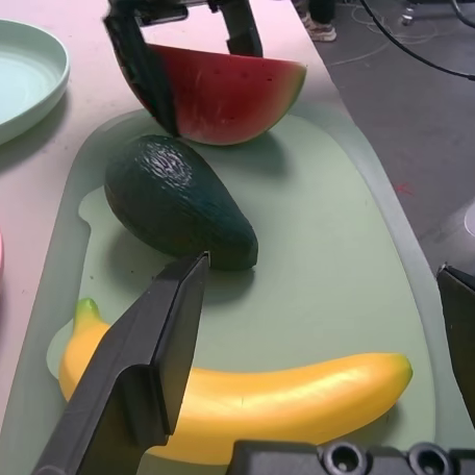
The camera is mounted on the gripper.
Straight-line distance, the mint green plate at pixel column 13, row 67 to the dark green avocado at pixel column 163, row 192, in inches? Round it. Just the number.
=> 11
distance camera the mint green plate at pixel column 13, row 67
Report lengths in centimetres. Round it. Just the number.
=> 36
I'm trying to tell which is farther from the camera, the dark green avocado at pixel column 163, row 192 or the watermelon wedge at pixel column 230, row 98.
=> watermelon wedge
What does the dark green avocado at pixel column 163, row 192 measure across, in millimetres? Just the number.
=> 53
